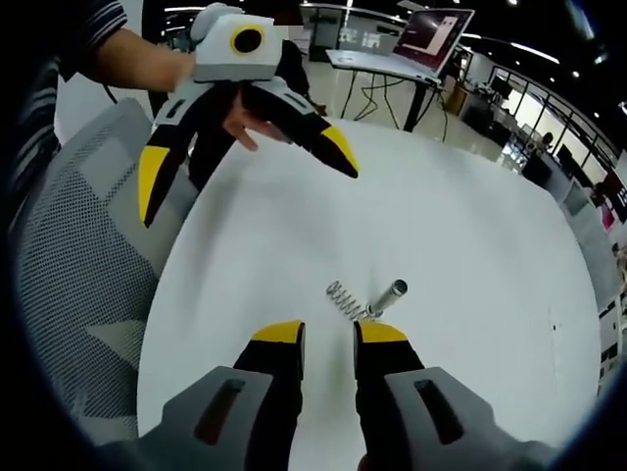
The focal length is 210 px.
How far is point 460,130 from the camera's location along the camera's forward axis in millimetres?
3140

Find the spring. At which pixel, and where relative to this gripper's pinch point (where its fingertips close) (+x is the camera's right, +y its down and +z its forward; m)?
[342,297], offset (0.015, -0.003, 0.056)

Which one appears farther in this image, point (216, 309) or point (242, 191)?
point (242, 191)

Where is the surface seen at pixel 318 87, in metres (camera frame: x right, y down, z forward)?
(-0.046, -2.251, 2.670)

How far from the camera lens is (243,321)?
0.520 feet

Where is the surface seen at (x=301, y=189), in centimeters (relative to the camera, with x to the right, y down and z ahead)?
(-2.7, -5.6, 26.5)

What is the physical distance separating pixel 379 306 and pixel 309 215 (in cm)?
13.0

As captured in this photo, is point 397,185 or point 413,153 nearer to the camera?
point 397,185

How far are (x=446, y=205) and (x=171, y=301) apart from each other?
0.38 m

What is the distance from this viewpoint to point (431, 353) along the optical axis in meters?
0.15

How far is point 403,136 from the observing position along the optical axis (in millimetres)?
418

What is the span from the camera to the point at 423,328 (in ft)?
0.55

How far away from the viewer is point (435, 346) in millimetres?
155

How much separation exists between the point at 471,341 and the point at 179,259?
32.7 cm

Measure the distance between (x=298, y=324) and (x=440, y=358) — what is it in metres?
0.15

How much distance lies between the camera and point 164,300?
0.507 ft

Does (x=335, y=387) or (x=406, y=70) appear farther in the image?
(x=406, y=70)

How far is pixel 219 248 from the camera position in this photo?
19.9 centimetres

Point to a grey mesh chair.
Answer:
(88,244)
